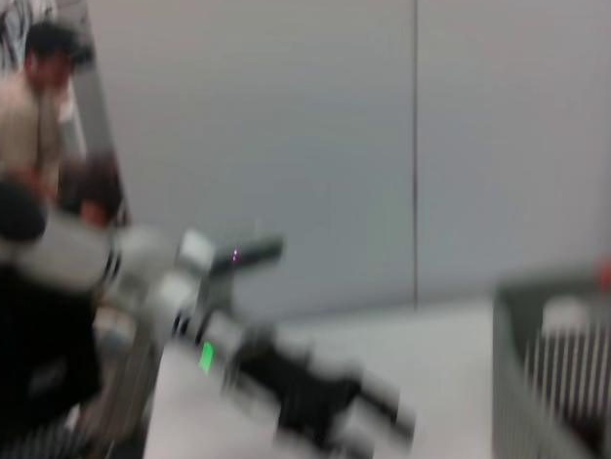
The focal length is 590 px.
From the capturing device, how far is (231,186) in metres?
0.806

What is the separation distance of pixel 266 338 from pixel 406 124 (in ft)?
1.307

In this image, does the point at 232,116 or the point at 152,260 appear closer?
the point at 152,260

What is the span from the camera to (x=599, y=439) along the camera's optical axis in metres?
0.581

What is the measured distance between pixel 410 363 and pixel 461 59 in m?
0.399

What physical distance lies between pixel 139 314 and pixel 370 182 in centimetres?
40.0

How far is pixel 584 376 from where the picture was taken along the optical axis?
1.949ft

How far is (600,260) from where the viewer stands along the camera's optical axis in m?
0.903

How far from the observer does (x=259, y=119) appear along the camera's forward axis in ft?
2.534

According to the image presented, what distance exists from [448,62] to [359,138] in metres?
0.147

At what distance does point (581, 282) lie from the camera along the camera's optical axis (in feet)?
1.826

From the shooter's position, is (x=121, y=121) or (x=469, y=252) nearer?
(x=121, y=121)

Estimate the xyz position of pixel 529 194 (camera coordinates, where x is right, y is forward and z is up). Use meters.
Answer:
(0.322, 0.852, 0.050)

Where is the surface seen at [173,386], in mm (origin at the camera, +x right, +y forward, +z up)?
(-169, 761, -201)

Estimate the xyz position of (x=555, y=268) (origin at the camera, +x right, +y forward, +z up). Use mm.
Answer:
(382, 905, -59)

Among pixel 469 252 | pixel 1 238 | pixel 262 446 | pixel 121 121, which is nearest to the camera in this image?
pixel 1 238

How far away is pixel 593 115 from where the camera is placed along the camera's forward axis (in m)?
0.810

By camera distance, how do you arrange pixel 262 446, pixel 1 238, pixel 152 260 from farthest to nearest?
pixel 262 446, pixel 152 260, pixel 1 238

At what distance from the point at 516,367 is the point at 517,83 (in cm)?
45.5

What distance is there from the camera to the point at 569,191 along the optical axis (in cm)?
85.5

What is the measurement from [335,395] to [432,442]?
0.638 ft

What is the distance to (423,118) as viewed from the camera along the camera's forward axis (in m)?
0.793

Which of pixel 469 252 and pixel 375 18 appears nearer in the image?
pixel 375 18
